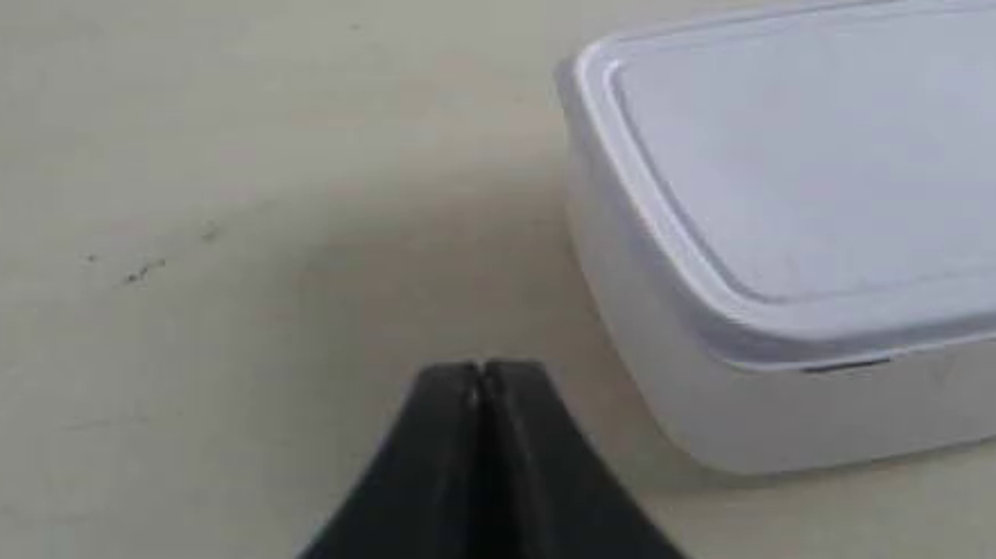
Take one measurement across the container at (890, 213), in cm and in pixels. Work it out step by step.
Actual span ~ 14.3 cm
Edges: (864, 1), (921, 450)
Span in the image = sqrt((921 - 864)**2 + (450 - 1)**2) = 453 px
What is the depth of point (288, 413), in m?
0.313
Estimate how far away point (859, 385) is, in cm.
27.4
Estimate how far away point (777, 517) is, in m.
0.291
